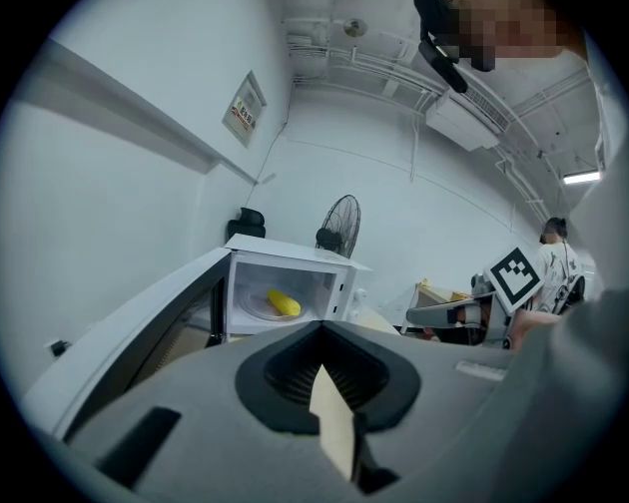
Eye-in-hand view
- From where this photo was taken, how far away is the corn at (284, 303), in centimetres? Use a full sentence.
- By my estimate, the corn at (284, 303) is 44.9 cm from the camera.
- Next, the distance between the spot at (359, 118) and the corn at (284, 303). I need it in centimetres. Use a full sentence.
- The spot at (359, 118) and the corn at (284, 303) are 227.8 cm apart.
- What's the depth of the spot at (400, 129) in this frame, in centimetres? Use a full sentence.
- The spot at (400, 129) lies at roughly 150.5 cm from the camera.
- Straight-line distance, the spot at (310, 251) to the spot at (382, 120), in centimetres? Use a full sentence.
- The spot at (310, 251) and the spot at (382, 120) are 219.7 cm apart.
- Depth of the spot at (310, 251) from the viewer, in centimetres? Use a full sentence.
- The z-distance from the camera to the spot at (310, 251) is 54.0 cm.
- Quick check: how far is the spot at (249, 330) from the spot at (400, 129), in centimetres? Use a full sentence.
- The segment joining the spot at (249, 330) and the spot at (400, 129) has a length of 256.0 cm.
